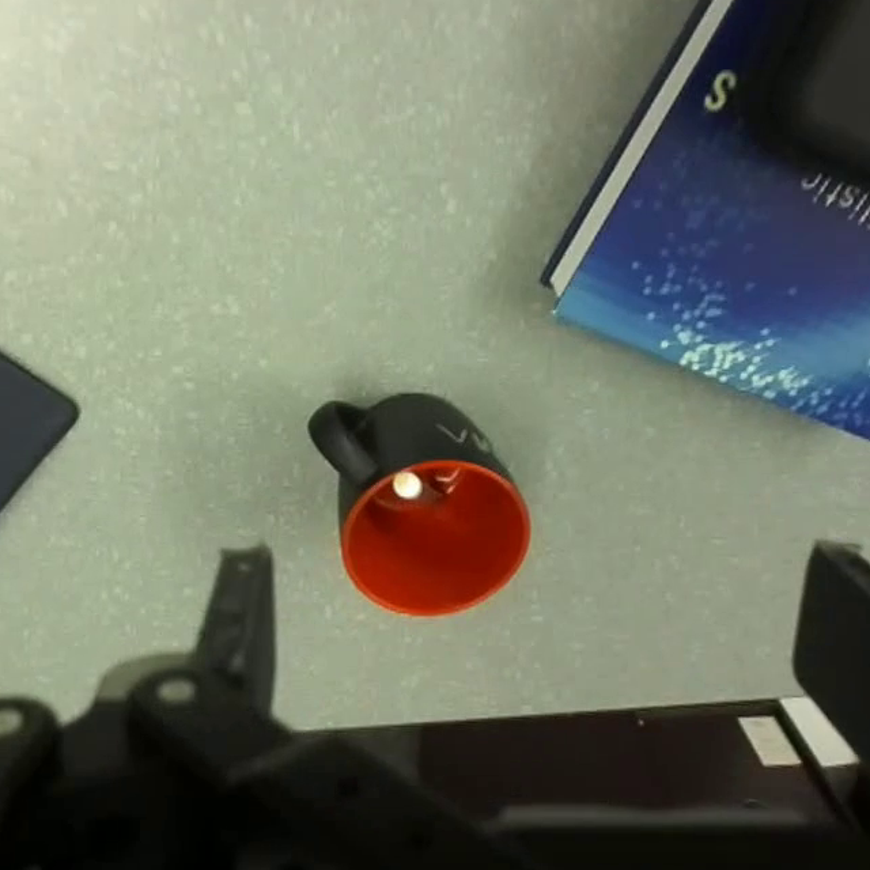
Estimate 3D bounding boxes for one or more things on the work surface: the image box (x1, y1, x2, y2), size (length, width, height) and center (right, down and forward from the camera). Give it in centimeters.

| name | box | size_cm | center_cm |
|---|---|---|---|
| black and orange mug | [309, 393, 530, 617] | [11.1, 8.9, 9.3] | [-0.7, 2.3, 49.2] |

